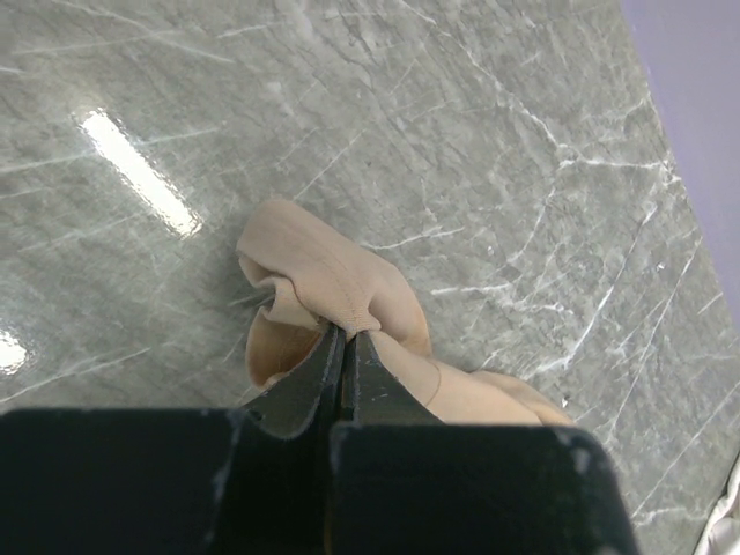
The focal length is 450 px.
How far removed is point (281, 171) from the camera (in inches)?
10.95

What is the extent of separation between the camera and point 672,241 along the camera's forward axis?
501mm

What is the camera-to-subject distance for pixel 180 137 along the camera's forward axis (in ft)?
0.816

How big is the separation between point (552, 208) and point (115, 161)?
339mm

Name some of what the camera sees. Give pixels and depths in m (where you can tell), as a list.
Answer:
- marbled desk (461, 116): 0.343 m
- tan t-shirt (335, 278)

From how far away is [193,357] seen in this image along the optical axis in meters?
0.261

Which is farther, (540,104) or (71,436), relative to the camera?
(540,104)

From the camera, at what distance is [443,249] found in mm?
343

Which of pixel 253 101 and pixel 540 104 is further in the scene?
pixel 540 104

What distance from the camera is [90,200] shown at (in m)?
0.230

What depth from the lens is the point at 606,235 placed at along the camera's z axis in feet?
1.447

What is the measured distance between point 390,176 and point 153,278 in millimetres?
166

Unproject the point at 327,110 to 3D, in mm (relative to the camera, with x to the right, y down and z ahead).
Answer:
(-26, -109, 290)

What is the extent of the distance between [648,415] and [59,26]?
611 mm

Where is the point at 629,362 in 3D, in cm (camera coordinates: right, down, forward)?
(27.8, 8.7, 47.7)

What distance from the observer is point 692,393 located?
0.549 metres

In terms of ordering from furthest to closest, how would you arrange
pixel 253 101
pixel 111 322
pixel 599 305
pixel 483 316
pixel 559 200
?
pixel 599 305 > pixel 559 200 > pixel 483 316 > pixel 253 101 > pixel 111 322

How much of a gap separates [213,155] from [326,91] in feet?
0.278
